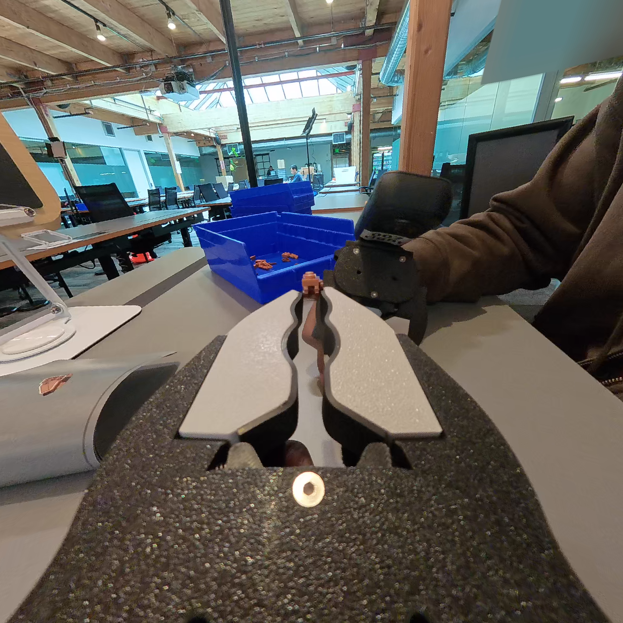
The estimated depth of the reddish-brown lego assembly at pixel (311, 285) from the camera is 5.2 in.
Between the blue bin at pixel (236, 256) and the point at (328, 404), the lens is nearest to the point at (328, 404).
Going straight from the reddish-brown lego assembly at pixel (311, 285) to the blue bin at pixel (236, 256) covers 12.4 in.
The scene depth at the point at (29, 12) is 142.5 in.
Looking through the camera, the point at (108, 1) is about 141.0 in away.
